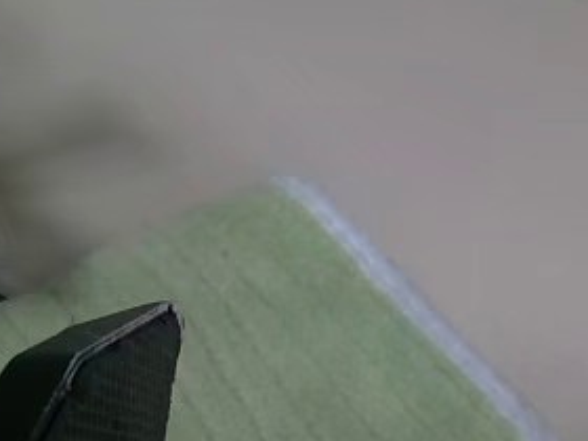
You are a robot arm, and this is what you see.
Query: What depth does the camera see point (267, 169) at? (in millimetres) Leave out the unit.
Result: 324
Query: What depth does the camera see point (236, 288) at? (in millimetres) Leave out the unit.
Result: 270
Query: What depth does the camera see point (66, 421) at? (in millimetres) Leave out the unit.
Result: 71
Query: What depth does the camera see point (116, 148) at? (in millimetres) Leave out the unit.
Result: 330
Query: What depth does the camera see point (32, 328) at? (in millimetres) Leave out the unit.
Result: 246
Query: What depth does the camera see point (173, 181) at? (in millimetres) Leave out the unit.
Result: 314
Query: Taking depth into account, what's the distance between point (173, 181) and point (66, 421)? (in millimetres) Leave out the unit.
Result: 247
